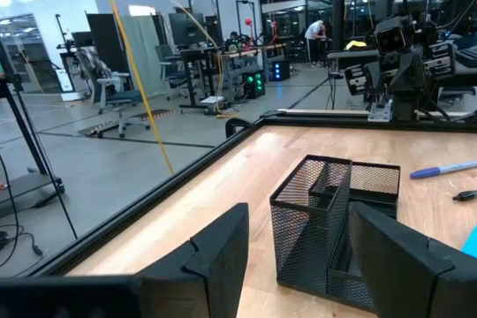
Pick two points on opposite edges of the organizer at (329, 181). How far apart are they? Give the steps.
True size ≈ 13.9 cm
Edge pixels: (311, 292), (345, 160)
Apparent size = √((345 - 311)² + (292 - 160)²) = 136 px
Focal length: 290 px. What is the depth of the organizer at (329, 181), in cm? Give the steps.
Distance from the camera = focal length · true size / apparent size = 290 · 13.9 / 136 = 29.6 cm
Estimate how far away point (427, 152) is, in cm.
55.9
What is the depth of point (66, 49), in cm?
475.5
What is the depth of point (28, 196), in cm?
235.1
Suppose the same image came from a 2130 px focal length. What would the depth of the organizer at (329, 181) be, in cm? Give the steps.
Distance from the camera = focal length · true size / apparent size = 2130 · 13.9 / 136 = 217.7 cm
